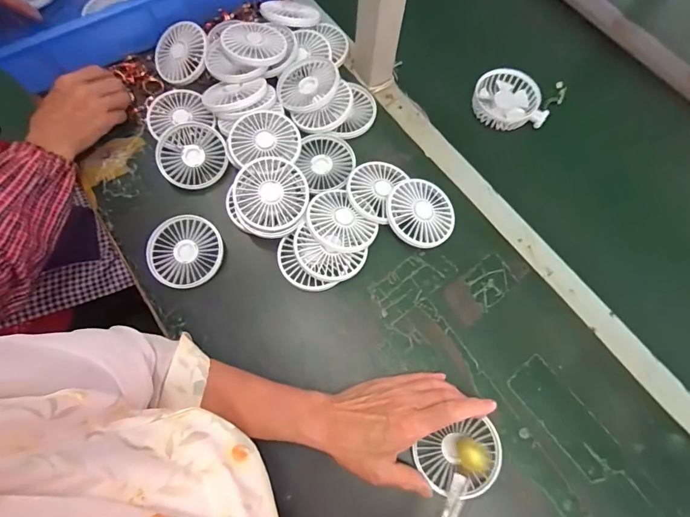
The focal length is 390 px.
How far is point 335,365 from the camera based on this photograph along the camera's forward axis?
1.463 feet

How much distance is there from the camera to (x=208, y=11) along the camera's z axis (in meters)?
0.576

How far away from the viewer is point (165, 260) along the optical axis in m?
0.469

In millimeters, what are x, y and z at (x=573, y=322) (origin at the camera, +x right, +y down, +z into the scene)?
(265, 74, 451)

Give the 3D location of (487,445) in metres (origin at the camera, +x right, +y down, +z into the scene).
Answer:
(0.148, 0.194, 0.404)

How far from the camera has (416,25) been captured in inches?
29.06

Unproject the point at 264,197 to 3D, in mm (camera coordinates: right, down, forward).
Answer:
(-95, -73, 461)

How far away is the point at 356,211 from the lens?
472 millimetres

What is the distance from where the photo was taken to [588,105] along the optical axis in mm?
702

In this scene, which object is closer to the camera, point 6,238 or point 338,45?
point 6,238

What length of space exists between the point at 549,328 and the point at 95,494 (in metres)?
0.443

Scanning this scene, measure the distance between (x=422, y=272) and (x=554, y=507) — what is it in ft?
0.898

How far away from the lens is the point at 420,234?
460mm

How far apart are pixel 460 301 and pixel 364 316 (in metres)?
0.115

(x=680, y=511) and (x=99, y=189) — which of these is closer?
(x=680, y=511)

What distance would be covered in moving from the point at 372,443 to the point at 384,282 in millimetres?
177

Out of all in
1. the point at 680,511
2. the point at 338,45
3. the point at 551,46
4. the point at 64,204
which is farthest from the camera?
the point at 551,46

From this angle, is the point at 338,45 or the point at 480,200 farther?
the point at 338,45

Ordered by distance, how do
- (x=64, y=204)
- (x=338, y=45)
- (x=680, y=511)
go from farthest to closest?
(x=338, y=45) > (x=64, y=204) > (x=680, y=511)

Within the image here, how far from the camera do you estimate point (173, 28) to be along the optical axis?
552mm

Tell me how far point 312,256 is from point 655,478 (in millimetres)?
423

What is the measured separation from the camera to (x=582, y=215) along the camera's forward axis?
80.0cm

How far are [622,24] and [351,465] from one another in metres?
0.743
